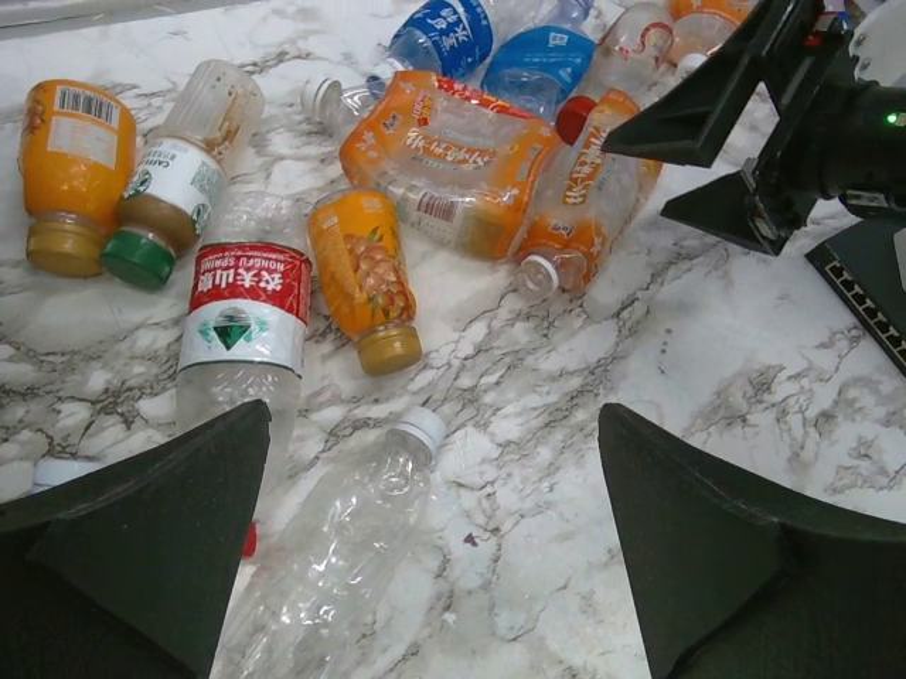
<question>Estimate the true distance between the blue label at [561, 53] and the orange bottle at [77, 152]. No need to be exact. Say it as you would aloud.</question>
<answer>Fifteen inches.</answer>
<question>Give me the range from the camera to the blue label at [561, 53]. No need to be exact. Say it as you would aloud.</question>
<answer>Nineteen inches.</answer>
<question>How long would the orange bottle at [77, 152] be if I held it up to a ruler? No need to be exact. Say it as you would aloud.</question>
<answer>Five inches.</answer>
